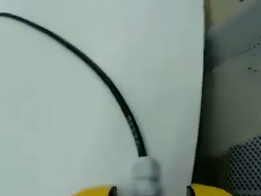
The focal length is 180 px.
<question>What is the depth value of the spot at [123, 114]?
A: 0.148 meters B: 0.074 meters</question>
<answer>A</answer>
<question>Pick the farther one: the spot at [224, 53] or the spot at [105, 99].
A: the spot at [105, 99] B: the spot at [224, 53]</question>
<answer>B</answer>
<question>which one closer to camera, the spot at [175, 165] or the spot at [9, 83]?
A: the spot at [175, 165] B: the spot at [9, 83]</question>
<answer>A</answer>
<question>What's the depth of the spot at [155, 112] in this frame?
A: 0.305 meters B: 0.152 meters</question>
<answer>B</answer>
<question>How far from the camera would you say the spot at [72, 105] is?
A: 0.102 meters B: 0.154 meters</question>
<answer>B</answer>
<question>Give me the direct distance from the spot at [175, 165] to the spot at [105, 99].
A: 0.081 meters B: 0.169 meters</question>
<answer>A</answer>
